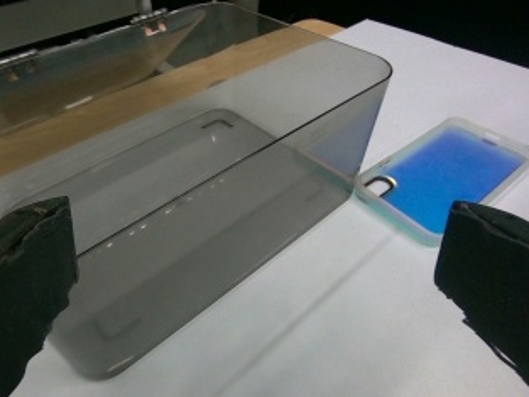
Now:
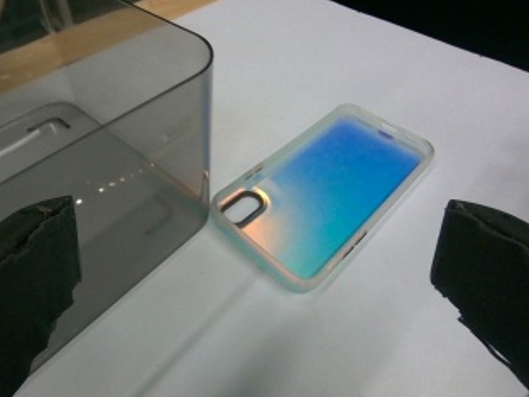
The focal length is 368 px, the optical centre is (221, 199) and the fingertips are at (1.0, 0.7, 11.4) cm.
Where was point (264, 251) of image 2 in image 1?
[402, 215]
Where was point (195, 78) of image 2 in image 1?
[373, 87]
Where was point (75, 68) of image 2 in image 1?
[232, 83]
